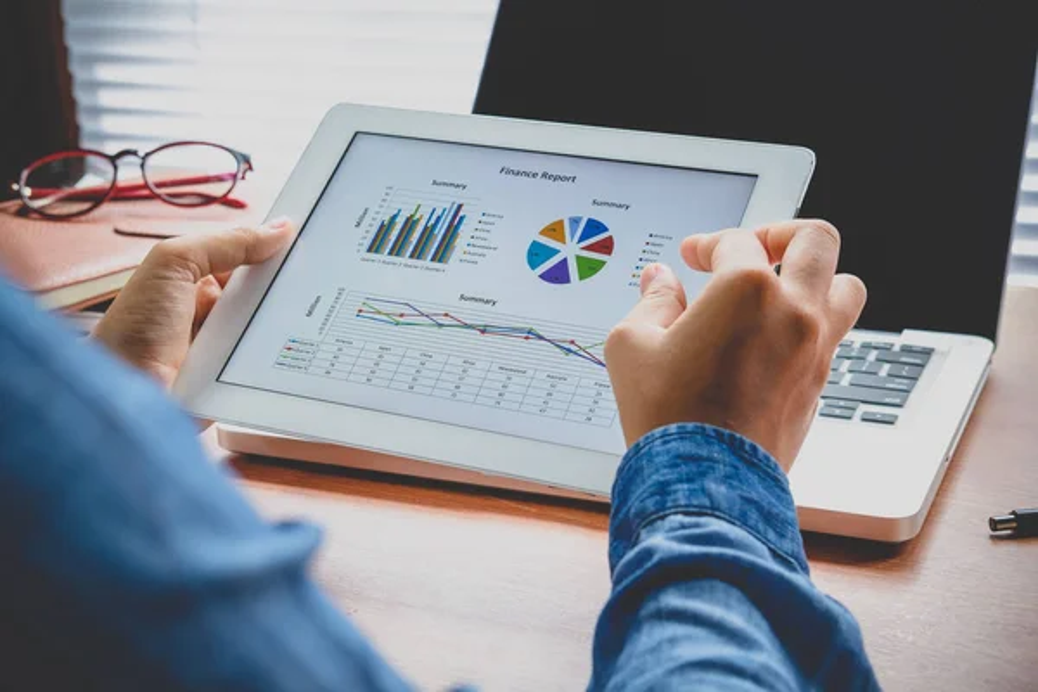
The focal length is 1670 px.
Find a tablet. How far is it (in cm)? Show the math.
Location: (471, 282)
Endpoints: (175, 386), (813, 158)
Apparent size = sqrt((813 - 175)**2 + (386 - 158)**2) = 678 px
Physical size ~ 27.6 cm
Depth = focal length * physical size / apparent size = 1670 * 27.6 / 678 = 68.0 cm
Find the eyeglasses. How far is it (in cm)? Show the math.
Location: (156, 179)
Endpoints: (11, 187), (251, 168)
Apparent size = sqrt((251 - 11)**2 + (187 - 168)**2) = 241 px
Physical size ~ 15.2 cm
Depth = focal length * physical size / apparent size = 1670 * 15.2 / 241 = 105.3 cm
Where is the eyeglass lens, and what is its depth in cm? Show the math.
Location: (191, 173)
Endpoints: (144, 173), (237, 173)
Apparent size = 237 - 144 = 93 px
Physical size ~ 6.1 cm
Depth = focal length * physical size / apparent size = 1670 * 6.1 / 93 = 109.5 cm
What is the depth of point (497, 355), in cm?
65.9
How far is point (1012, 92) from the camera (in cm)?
77.2
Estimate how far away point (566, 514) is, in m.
0.66
